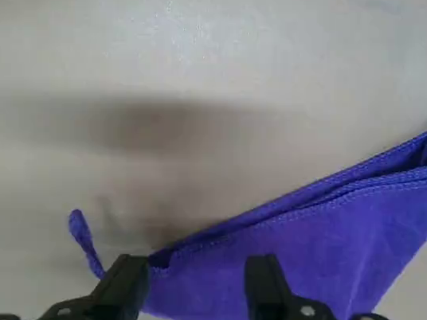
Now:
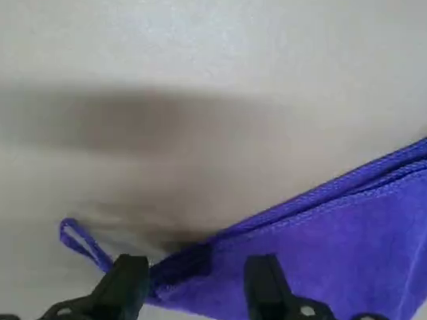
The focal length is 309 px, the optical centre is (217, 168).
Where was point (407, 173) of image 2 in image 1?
[351, 191]
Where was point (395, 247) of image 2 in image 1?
[343, 254]
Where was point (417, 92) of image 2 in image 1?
[359, 120]
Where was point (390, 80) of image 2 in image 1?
[334, 110]
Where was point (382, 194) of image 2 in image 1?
[329, 208]
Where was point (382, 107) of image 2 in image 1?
[329, 133]
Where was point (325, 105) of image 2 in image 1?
[277, 132]
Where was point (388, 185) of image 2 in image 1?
[334, 201]
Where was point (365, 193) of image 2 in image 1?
[314, 207]
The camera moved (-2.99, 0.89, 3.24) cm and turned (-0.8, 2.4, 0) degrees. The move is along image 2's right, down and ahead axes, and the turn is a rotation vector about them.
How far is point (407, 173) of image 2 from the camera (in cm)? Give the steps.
In image 1: (351, 191)
Lens distortion: small
With the camera's turn undone = (351, 191) rotated by (0.8, -2.4, 0) degrees = (336, 186)
Disparity in x = 336 - 407 = -71 px
Pixels from centre = 336 - 217 = 119 px
Depth = (focal length * move right - pixels from centre * move ahead) / disparity = (309 * (-2.99) - 119 * 3.24) / (-71) = (-923.91 - 385.56) / (-71) = -1309.47 / (-71) = 18.4 cm
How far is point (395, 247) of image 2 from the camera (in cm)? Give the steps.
In image 1: (343, 254)
Lens distortion: small
With the camera's turn undone = (343, 254) rotated by (0.8, -2.4, 0) degrees = (328, 248)
Disparity in x = 328 - 395 = -67 px
Pixels from centre = 328 - 217 = 111 px
Depth = (focal length * move right - pixels from centre * move ahead) / disparity = (309 * (-2.99) - 111 * 3.24) / (-67) = (-923.91 - 359.64) / (-67) = -1283.55 / (-67) = 19.2 cm
